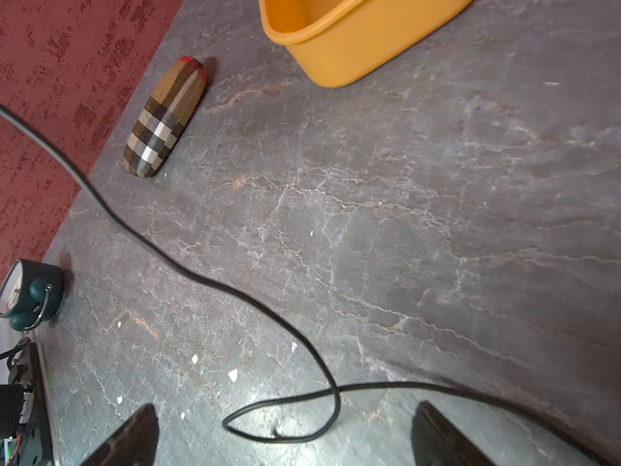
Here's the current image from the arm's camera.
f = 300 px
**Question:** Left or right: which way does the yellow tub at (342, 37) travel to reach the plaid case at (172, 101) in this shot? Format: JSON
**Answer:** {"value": "left"}

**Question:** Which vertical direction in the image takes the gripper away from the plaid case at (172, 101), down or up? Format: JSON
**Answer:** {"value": "down"}

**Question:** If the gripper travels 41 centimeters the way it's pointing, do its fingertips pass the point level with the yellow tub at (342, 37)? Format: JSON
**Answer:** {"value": true}

